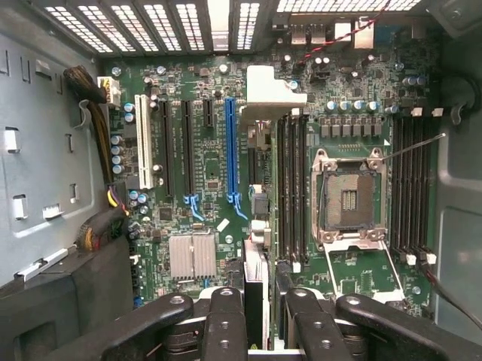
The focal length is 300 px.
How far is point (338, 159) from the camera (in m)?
0.29
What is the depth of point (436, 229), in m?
0.30
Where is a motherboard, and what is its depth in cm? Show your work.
Position in the image: (203, 176)
Edge pixels: (113, 163), (434, 171)
Span in pixels = sqrt((434 - 113)^2 + (171 - 163)^2) = 321 px
Real span: about 31.7 cm
Distance = focal length * real span / span in pixels = 300 * 31.7 / 321 = 29.6 cm
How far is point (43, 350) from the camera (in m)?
0.17
